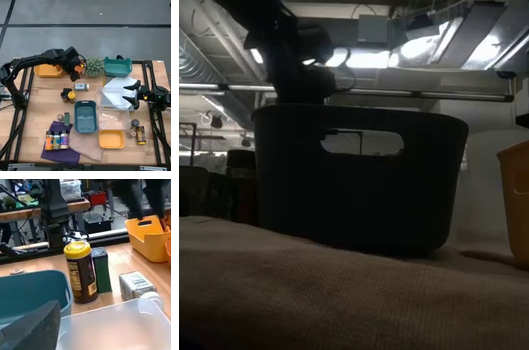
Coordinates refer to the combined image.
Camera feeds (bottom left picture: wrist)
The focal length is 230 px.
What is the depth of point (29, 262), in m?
0.743
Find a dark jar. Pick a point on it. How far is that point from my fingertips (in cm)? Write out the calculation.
Where the fingertips would meet: pixel (125, 312), depth: about 10.9 cm
Dark jar: pixel (78, 271), depth: about 41.3 cm
Forward = object depth - fingertip depth = 41.3 - 10.9 = 30.4 cm
Right of the fingertips: about -5.4 cm
Down from the fingertips: about -2.1 cm
Distance = sqrt(forward^2 + right^2 + down^2) = sqrt(30.4^2 + (-5.4)^2 + (-2.1)^2) = 30.9 cm
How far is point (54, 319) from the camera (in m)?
0.096
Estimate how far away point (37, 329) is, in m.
0.079
